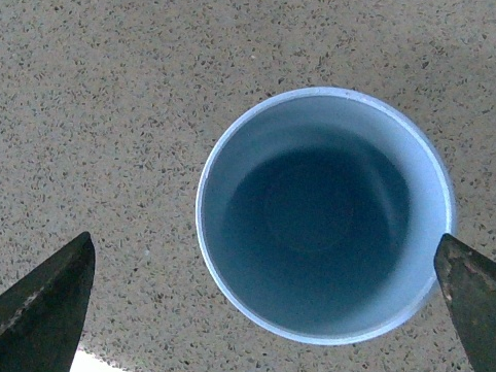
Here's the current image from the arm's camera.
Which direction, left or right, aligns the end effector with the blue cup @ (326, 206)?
right
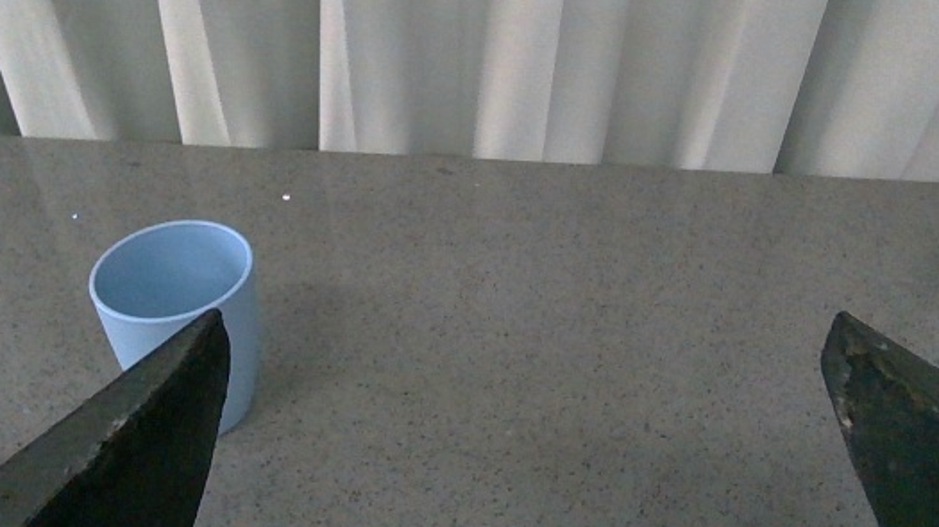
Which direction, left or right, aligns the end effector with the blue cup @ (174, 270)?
left
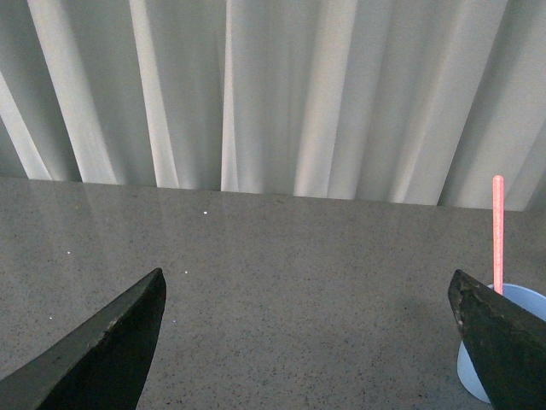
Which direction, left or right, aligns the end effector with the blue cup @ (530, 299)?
right
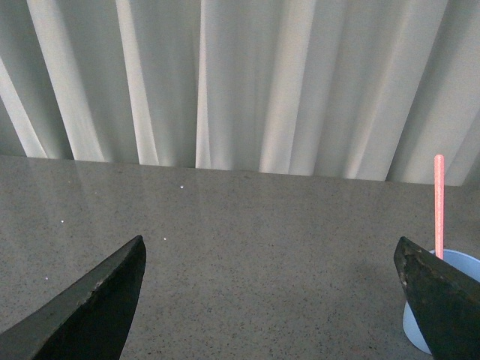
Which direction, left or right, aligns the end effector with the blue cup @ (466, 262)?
right
